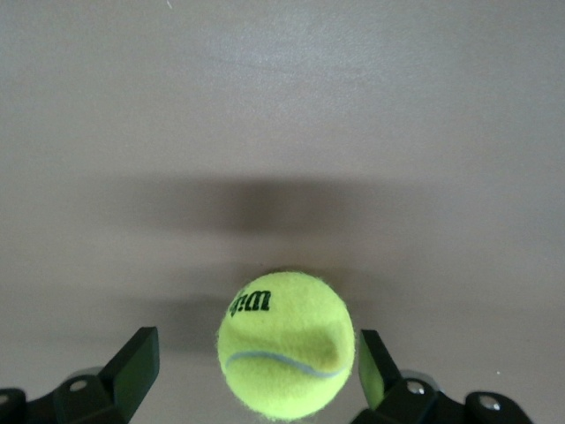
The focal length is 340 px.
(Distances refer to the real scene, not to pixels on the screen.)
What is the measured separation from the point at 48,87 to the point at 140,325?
14.1cm

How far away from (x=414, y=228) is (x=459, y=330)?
7.1 centimetres

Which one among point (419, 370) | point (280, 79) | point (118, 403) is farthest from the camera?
point (419, 370)

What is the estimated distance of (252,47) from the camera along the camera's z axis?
16.9 centimetres

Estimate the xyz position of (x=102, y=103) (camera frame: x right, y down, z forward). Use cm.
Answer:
(-9.5, -5.7, 17.6)

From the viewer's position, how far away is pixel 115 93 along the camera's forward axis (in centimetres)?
17.5

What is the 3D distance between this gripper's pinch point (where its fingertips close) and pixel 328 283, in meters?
0.053

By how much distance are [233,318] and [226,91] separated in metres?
0.112

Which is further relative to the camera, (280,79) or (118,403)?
(280,79)

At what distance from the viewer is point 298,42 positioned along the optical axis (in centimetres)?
16.8

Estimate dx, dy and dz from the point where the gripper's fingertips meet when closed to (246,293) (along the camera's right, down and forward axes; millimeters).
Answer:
(-7, -21, 0)

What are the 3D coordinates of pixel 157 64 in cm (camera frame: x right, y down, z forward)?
(-6.4, -7.5, 17.1)

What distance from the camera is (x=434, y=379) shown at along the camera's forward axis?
21.0 cm

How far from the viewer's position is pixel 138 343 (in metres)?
0.133

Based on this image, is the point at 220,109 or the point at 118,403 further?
the point at 220,109

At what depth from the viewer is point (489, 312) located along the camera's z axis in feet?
0.652

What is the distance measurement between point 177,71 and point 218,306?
131mm

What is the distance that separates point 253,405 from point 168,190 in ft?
0.377

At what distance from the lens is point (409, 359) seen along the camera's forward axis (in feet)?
0.680

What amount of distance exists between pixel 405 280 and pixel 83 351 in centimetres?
20.1

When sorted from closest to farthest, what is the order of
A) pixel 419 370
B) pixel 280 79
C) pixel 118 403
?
1. pixel 118 403
2. pixel 280 79
3. pixel 419 370

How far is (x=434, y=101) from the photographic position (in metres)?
0.173

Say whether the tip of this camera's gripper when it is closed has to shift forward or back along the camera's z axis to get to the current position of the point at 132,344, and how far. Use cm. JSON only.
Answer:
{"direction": "back", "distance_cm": 3.2}

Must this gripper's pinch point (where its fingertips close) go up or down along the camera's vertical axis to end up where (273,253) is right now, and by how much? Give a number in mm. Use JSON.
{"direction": "up", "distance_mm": 37}

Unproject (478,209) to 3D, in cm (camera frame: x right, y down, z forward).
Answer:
(10.5, -0.2, 18.5)

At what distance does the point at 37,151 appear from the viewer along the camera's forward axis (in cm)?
18.3
